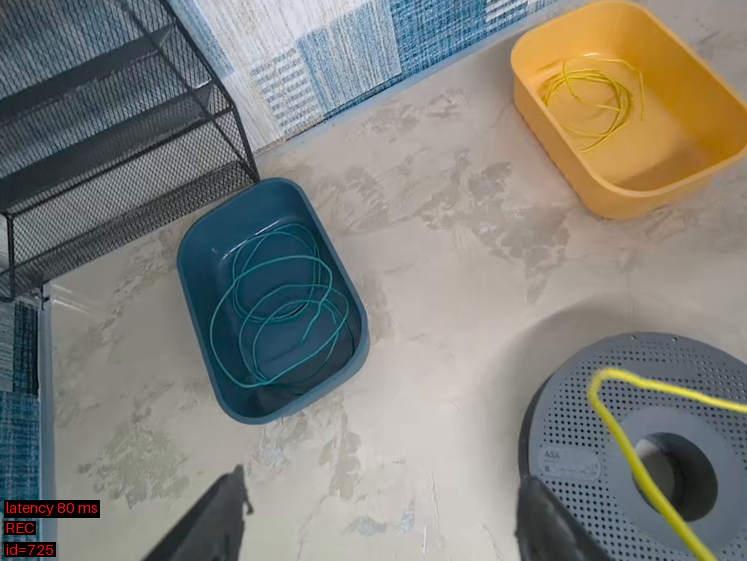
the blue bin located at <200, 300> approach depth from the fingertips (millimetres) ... 321
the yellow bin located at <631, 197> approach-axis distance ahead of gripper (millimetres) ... 301
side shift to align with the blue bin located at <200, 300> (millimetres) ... 196 left
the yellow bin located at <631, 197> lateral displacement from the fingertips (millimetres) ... 244 right
